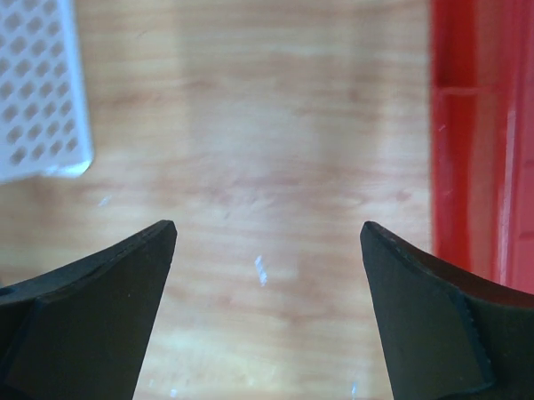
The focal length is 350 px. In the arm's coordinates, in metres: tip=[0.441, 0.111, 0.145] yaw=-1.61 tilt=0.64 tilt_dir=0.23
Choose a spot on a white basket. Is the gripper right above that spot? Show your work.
White basket: at (44, 117)
Where the gripper would land: (304, 169)
Error right in the picture ≈ -0.194 m
Error up in the picture ≈ 0.039 m
Picture right, in the arm's axes = (cos(yaw), sin(yaw)) = (cos(-1.61), sin(-1.61)) = (-0.039, -0.999)
Picture up, in the arm's axes = (-sin(yaw), cos(yaw)) = (0.999, -0.039)
Move = error right × picture right + error up × picture up = -0.194 × (-0.039, -0.999) + 0.039 × (0.999, -0.039) = (0.047, 0.192) m
Goal = tip + move = (0.441, 0.111) + (0.047, 0.192) = (0.488, 0.303) m
Distance to move = √(0.047² + 0.192²) = 0.198 m
Lined up (within 0.02 m)? 0.198 ≥ 0.02, so no
